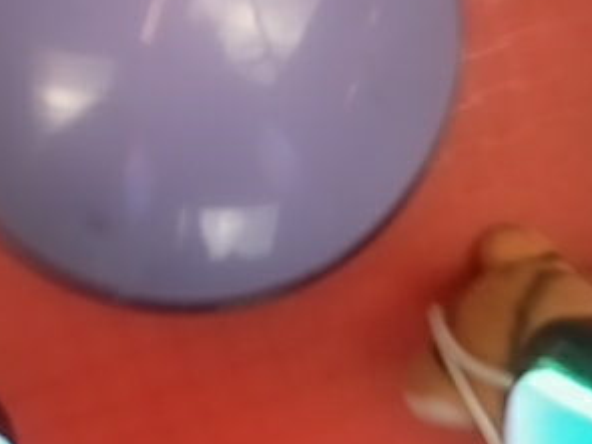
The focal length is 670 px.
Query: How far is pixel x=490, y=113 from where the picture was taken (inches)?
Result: The depth is 5 in.
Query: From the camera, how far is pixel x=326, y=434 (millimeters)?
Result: Its depth is about 128 mm.
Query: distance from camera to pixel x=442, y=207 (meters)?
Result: Its depth is about 0.12 m.
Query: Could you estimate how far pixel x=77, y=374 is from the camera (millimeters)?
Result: Around 121 mm.
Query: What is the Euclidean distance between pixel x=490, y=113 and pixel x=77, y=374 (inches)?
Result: Best guess: 4 in.
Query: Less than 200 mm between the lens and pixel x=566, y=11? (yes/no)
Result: Yes.
